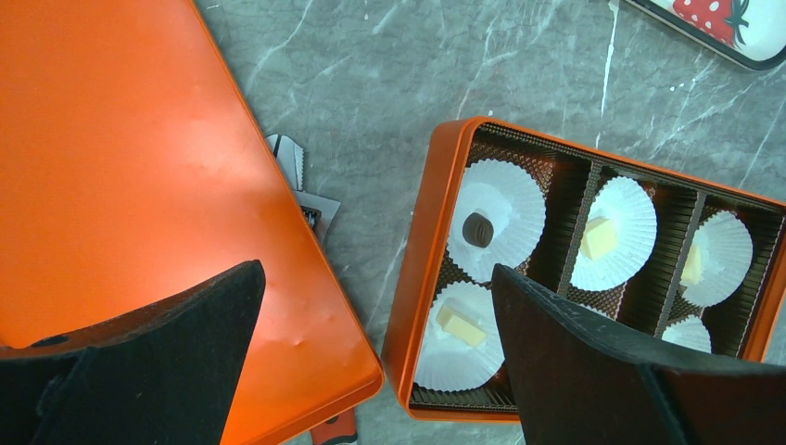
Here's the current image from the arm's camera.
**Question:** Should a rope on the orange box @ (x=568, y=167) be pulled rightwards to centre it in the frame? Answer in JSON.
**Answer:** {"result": "no"}

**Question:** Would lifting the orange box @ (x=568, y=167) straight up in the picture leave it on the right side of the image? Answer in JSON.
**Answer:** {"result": "yes"}

